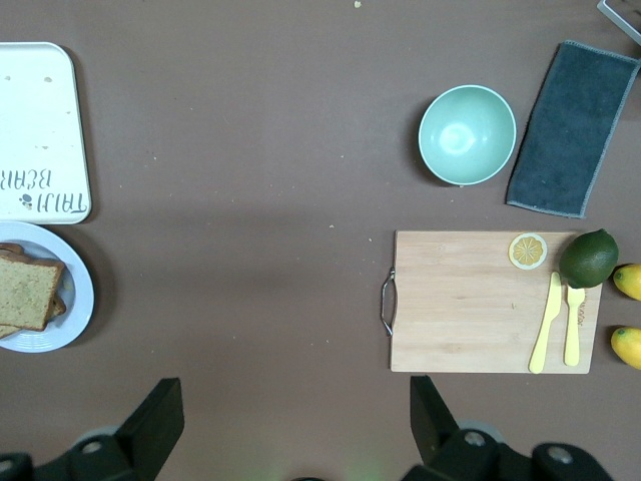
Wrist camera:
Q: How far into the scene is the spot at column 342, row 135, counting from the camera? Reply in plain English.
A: The camera is 0.582 m from the spot at column 342, row 135.
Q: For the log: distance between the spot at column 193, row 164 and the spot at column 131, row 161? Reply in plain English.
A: Looks like 0.098 m.
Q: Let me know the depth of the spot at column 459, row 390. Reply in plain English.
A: Roughly 0.653 m.
